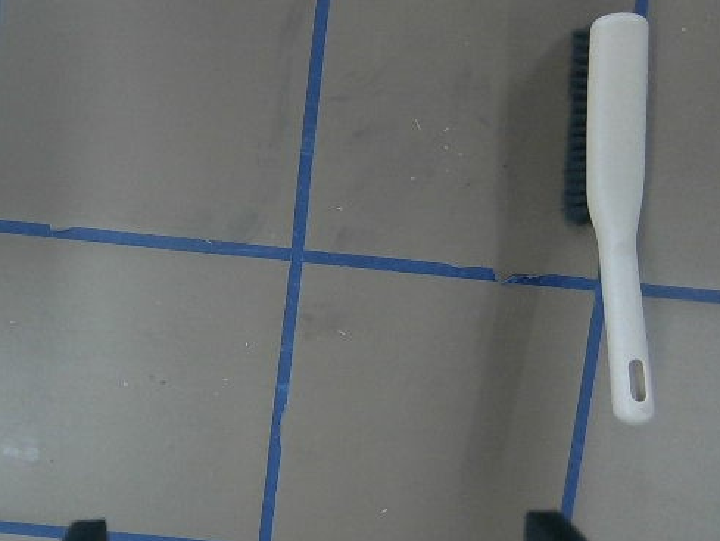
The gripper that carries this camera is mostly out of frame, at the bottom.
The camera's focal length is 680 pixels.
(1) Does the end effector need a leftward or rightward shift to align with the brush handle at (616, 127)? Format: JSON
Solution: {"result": "right"}
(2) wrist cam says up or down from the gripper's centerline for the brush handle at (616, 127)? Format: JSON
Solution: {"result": "up"}
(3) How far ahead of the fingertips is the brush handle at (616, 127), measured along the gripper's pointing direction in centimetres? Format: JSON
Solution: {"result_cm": 31.6}
